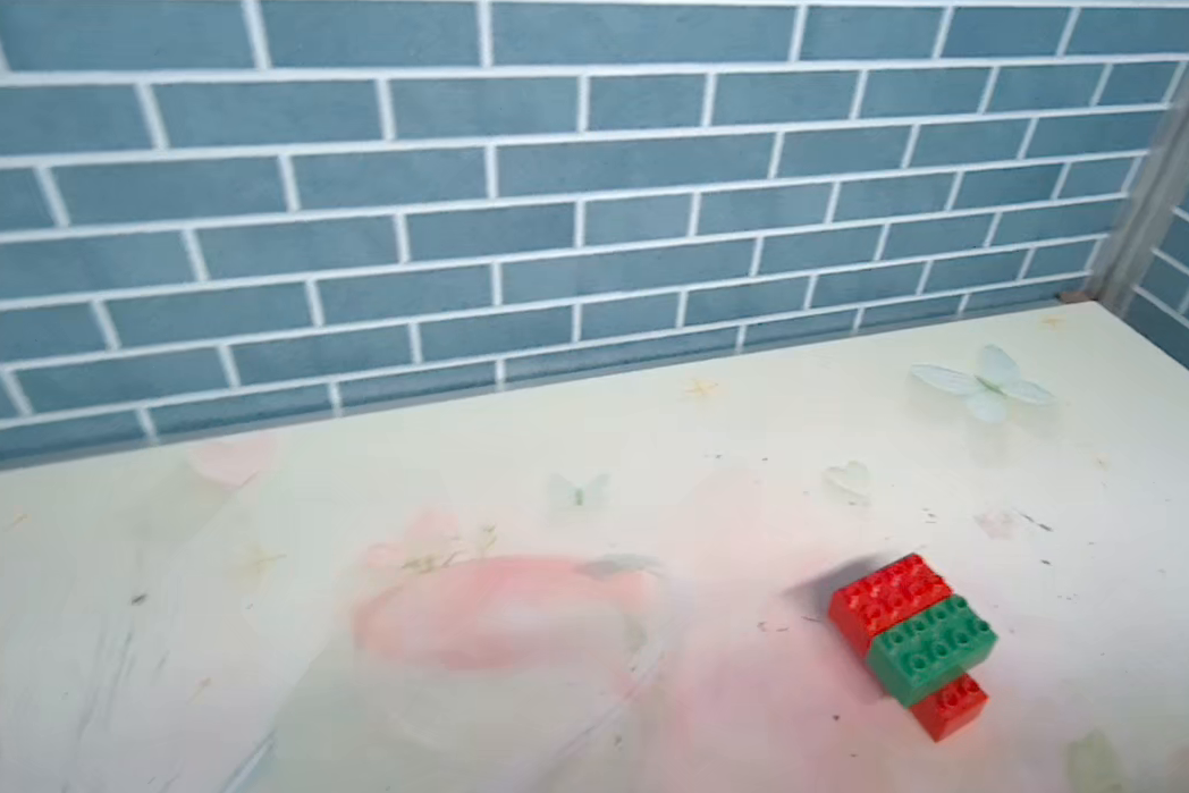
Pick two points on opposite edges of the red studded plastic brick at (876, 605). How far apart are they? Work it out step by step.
True size ≈ 6.4 cm
Edge pixels: (840, 631), (929, 568)
Apparent size = √((929 - 840)² + (631 - 568)²) = 109 px
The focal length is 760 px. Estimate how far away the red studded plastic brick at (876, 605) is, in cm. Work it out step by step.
Depth = focal length · true size / apparent size = 760 · 6.4 / 109 = 44.6 cm
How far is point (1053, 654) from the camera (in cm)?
44.9
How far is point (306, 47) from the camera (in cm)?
42.6
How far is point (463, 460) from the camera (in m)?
0.516
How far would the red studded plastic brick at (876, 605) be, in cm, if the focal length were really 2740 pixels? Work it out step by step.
Depth = focal length · true size / apparent size = 2740 · 6.4 / 109 = 160.9 cm
